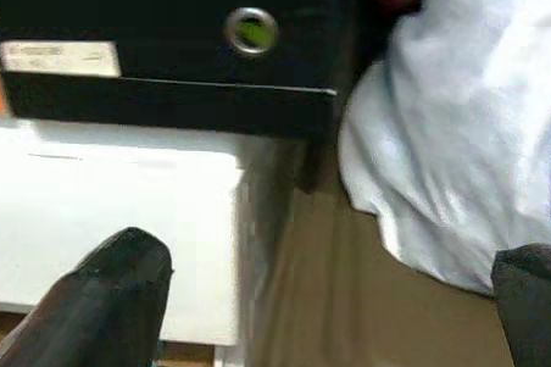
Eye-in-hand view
Input: Depth of the round knob located at (251, 27) from the viewer?
Output: The round knob located at (251, 27) sits about 266 millimetres away.
Input: I need the width of the round knob located at (251, 27).
Output: 29 millimetres wide.
